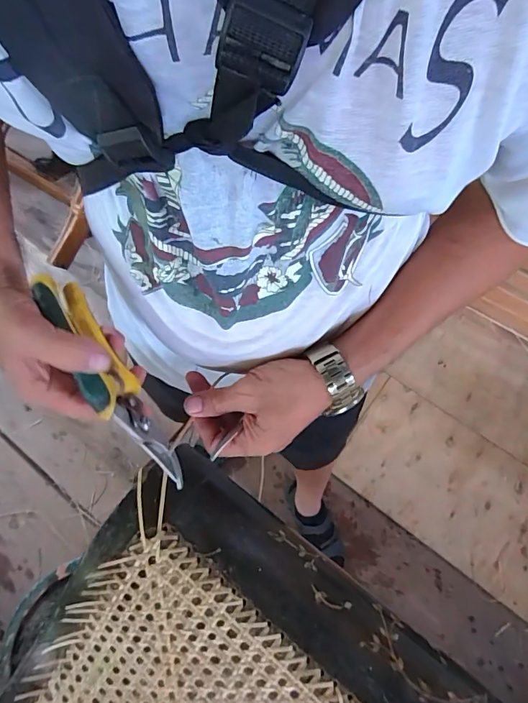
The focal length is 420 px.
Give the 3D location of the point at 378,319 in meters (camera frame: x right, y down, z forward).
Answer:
(0.095, -0.026, 0.345)

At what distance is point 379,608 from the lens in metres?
0.361

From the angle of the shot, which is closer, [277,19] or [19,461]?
[277,19]

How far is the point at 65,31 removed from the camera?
156 mm

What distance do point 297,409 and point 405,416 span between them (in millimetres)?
1075

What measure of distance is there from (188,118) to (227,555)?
0.329 m

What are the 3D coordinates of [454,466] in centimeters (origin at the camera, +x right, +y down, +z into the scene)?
(57.5, 34.7, 125.3)

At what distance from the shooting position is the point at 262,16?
0.143m

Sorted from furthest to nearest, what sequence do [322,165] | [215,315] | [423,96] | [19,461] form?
[19,461] > [215,315] > [322,165] > [423,96]

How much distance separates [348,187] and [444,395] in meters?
1.311

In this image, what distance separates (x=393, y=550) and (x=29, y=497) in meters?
1.029

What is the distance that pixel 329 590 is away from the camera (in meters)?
0.356

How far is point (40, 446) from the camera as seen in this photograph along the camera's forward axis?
4.057ft

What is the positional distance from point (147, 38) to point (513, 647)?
1424mm

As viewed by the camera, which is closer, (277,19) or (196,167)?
(277,19)

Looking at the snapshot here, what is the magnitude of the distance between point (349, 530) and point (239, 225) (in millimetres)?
1120

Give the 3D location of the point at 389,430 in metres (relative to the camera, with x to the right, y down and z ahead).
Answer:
(0.392, 0.246, 1.301)

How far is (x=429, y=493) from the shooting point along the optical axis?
121.4 centimetres

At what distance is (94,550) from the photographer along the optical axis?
1.208ft

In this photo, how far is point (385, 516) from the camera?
3.916 ft

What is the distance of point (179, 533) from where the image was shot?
14.32 inches

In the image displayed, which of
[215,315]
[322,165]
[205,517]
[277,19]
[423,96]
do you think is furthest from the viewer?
[205,517]

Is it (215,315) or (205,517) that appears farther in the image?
(205,517)
